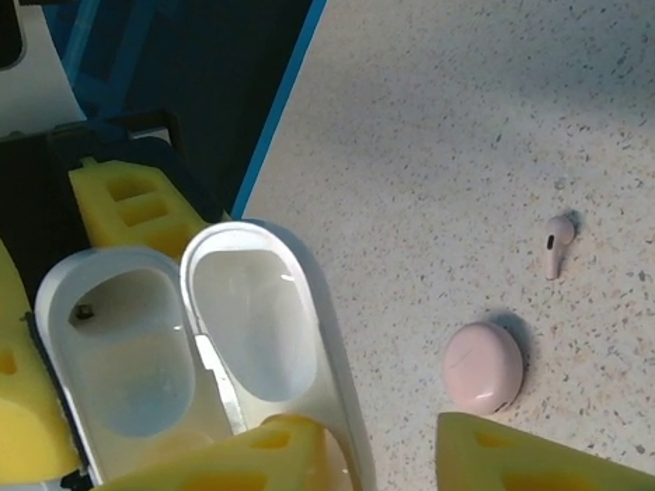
When you look at this photo, can you tell me which of the two, the spot at pixel (529, 362) or the spot at pixel (565, 474), is positioned farther away from the camera that took it? -> spot at pixel (529, 362)
Can you tell how far the spot at pixel (305, 218) is from the camera (mm)? -> 555
What's the z-distance of the spot at pixel (474, 289) from the camera (mm)? -> 327
Which one is closer up, the spot at pixel (205, 108) or the spot at pixel (278, 254)? -> spot at pixel (278, 254)
Quick sanity check: the spot at pixel (473, 51) more than 710 mm out from the camera? Reply YES or NO. -> NO.
Measure how far the spot at pixel (529, 362) and the spot at pixel (305, 218) are from each other. [mm] -> 316
Calculate the distance from the spot at pixel (474, 289) to the spot at pixel (473, 51). [mm] -> 178
